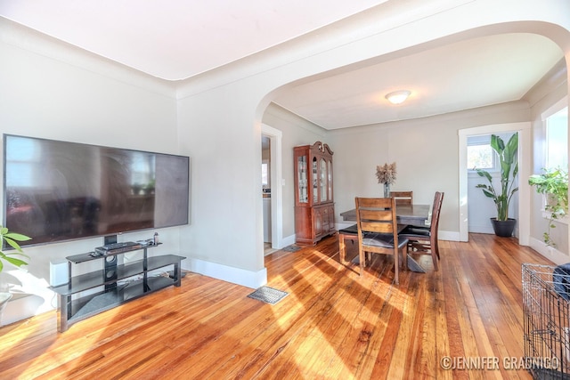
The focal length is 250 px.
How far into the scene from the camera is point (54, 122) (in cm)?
229

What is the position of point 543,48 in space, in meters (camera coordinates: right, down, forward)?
(2.58, -1.41, 2.46)

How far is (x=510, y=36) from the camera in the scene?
223 cm

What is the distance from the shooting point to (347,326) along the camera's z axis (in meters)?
1.96

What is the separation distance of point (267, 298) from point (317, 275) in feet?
2.67

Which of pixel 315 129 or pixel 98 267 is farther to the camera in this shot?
pixel 315 129

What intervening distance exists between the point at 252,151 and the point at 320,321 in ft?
5.81

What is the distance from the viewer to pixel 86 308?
219cm

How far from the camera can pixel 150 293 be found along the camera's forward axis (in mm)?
2533

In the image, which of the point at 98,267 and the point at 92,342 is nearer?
the point at 92,342

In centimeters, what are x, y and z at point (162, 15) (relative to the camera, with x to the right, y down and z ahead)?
(-91, -130, 183)

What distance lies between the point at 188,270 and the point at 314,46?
9.97ft

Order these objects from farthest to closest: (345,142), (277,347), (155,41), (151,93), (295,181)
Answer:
(345,142), (295,181), (151,93), (155,41), (277,347)

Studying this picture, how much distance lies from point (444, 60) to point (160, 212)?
3543 millimetres

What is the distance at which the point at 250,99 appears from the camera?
8.91 ft

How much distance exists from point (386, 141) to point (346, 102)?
1.97 m

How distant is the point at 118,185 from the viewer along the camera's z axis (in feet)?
8.04

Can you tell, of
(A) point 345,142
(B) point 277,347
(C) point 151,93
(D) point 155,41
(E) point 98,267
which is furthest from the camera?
(A) point 345,142

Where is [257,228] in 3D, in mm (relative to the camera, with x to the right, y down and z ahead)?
(-303, 427, 2744)

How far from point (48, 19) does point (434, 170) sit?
5.82m

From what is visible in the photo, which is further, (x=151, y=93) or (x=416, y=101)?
(x=416, y=101)

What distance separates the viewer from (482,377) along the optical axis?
142 cm

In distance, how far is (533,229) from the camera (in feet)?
13.3
